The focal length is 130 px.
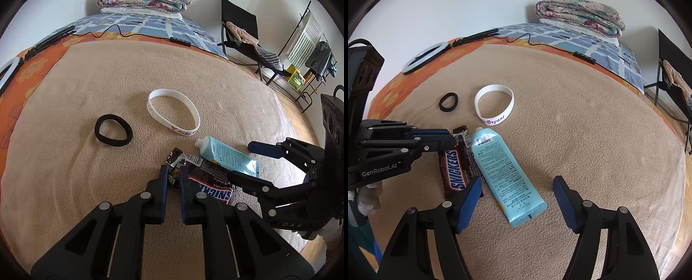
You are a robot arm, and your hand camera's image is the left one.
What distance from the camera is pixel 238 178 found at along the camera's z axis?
12.0 centimetres

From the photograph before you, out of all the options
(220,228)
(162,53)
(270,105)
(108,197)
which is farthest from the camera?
(270,105)

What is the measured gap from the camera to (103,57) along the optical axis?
0.609ft

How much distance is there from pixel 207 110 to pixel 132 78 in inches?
4.64

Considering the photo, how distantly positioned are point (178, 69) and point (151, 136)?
150 millimetres

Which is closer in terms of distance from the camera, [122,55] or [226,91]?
[122,55]

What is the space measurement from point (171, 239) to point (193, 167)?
0.237 feet

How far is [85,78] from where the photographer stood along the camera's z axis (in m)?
0.15

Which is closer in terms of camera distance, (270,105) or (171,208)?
(171,208)

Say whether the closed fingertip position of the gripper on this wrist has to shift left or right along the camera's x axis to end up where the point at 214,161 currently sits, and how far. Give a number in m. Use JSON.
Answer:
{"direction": "right", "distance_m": 0.043}

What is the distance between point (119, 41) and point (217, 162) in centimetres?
30.6

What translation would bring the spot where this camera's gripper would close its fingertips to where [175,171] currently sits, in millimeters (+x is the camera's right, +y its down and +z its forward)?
(3, -3, -14)

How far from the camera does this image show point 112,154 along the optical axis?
0.379 ft

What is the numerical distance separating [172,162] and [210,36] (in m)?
0.75

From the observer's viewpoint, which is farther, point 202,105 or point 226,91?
point 226,91

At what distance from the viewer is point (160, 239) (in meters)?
0.09

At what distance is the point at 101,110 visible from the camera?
0.443 feet

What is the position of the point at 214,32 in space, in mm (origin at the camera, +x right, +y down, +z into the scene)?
(503, -1230, 1169)

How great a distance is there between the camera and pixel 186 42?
330 millimetres

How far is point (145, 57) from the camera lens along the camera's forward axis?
21.4cm

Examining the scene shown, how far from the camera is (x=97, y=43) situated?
0.680 ft

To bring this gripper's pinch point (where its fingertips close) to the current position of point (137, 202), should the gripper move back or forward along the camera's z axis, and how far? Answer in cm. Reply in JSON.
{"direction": "back", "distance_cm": 6.2}

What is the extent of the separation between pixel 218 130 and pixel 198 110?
0.126 feet

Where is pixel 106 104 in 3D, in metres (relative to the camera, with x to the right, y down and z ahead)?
(-0.079, -0.037, 0.141)

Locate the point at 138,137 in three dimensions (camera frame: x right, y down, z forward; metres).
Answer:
(-0.035, 0.002, 0.133)

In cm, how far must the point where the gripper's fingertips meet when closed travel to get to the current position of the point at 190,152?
2.8

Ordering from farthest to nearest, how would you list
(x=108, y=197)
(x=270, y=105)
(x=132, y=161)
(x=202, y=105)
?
(x=270, y=105)
(x=202, y=105)
(x=132, y=161)
(x=108, y=197)
